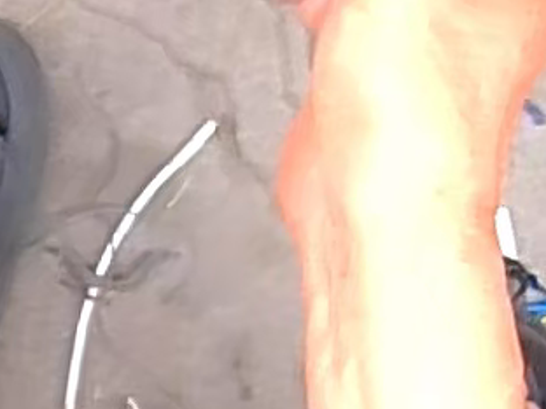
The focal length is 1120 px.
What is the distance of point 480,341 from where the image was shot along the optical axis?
0.943ft

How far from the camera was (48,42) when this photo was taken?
66.0cm

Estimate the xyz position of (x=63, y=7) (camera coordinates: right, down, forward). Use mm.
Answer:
(-124, -116, 658)

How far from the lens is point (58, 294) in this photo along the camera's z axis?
643 millimetres

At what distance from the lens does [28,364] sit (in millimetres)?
640

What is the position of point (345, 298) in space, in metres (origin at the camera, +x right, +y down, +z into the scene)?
(0.019, 0.025, 0.301)

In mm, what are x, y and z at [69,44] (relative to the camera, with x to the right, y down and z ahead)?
(-121, -95, 660)

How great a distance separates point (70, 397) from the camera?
2.098ft

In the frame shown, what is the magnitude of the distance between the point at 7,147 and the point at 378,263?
12.91 inches

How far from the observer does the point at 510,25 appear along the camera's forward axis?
301 millimetres

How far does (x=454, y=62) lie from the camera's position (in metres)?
0.293

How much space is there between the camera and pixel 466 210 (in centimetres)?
29.2

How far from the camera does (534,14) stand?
30.5 centimetres
